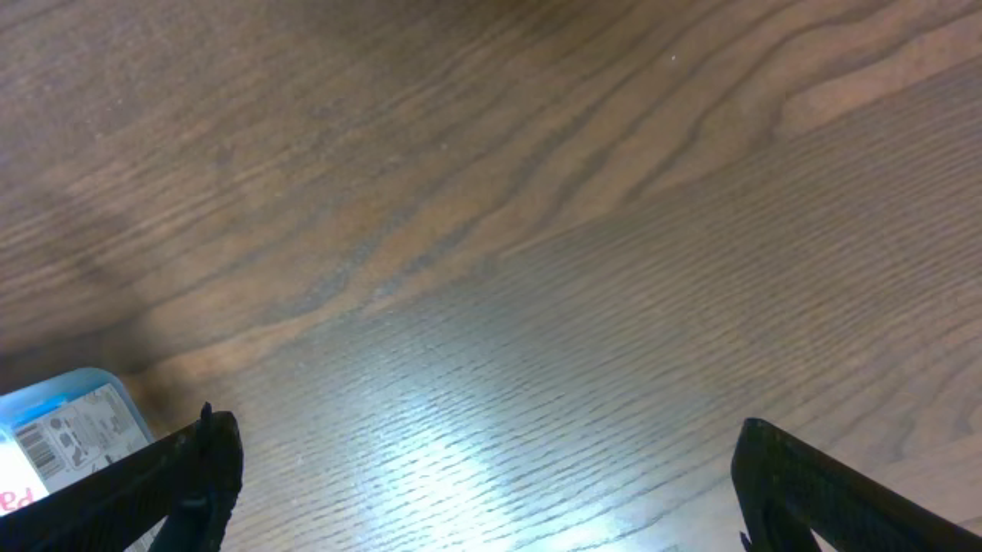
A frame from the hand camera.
What distance separates the barcode at 36,445 from the camera in cm?
20.6 cm
Does the barcode at 36,445 lie left or right of the jaws?
left
